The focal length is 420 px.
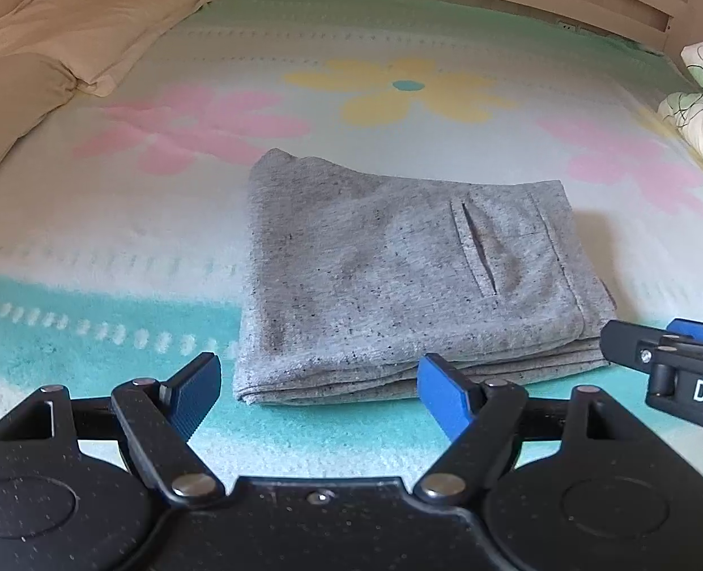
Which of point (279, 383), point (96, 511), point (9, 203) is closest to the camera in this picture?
point (96, 511)

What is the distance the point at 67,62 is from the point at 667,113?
3.649 ft

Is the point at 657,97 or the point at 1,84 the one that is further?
the point at 657,97

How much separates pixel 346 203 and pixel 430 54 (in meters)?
0.487

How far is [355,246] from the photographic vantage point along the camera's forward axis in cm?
33.3

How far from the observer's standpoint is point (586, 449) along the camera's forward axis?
0.068 m

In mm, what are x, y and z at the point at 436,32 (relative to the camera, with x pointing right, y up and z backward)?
(187, 530, -768)

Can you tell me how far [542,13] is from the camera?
0.956 meters

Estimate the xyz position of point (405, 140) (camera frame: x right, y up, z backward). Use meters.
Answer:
(0.065, 0.170, -0.474)

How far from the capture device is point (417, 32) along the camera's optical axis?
29.87 inches

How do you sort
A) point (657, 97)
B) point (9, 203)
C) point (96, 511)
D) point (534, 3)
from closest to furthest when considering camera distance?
1. point (96, 511)
2. point (9, 203)
3. point (657, 97)
4. point (534, 3)

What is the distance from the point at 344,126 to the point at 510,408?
457mm

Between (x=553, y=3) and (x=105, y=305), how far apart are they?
1.298 m

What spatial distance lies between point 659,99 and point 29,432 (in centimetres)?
110.4

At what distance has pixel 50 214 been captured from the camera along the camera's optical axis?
0.350 meters

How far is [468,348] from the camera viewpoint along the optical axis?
25.9cm

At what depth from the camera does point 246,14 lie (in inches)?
31.34

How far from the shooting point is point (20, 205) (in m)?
0.357

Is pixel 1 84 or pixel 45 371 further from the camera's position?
pixel 1 84

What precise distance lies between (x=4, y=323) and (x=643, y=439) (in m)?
0.400

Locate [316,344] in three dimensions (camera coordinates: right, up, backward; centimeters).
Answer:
(-2.1, -3.6, -25.3)

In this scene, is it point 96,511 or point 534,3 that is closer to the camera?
point 96,511

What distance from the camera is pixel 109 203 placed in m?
0.367
